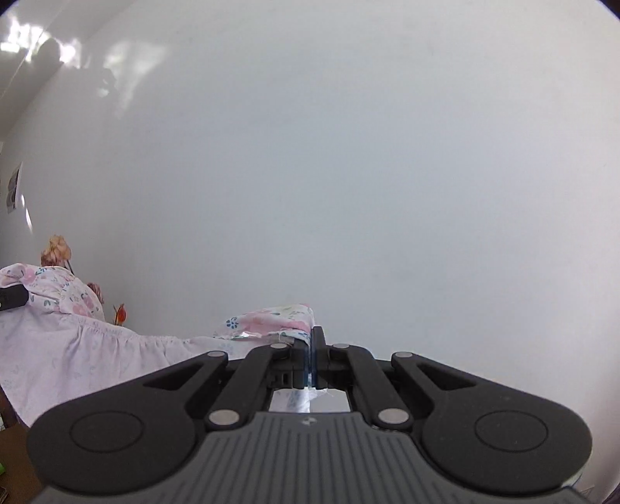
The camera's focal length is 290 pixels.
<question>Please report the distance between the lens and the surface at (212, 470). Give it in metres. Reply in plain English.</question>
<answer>Looking through the camera, the surface at (212, 470) is about 0.039 metres away.</answer>
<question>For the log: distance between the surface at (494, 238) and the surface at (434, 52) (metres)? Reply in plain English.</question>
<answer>The real-world distance between the surface at (494, 238) and the surface at (434, 52) is approximately 0.413 metres.</answer>
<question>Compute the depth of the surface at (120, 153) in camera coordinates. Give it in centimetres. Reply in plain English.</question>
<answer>Relative to the camera, the surface at (120, 153) sits at a depth of 74.0 centimetres.</answer>
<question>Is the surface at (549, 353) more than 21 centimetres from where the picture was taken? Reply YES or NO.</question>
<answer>YES.</answer>
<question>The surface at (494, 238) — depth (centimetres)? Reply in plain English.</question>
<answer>The camera sees the surface at (494, 238) at a depth of 47.0 centimetres.</answer>
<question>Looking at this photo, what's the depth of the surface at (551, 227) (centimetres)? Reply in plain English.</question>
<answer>From the viewpoint of this photo, the surface at (551, 227) is 42.9 centimetres away.</answer>
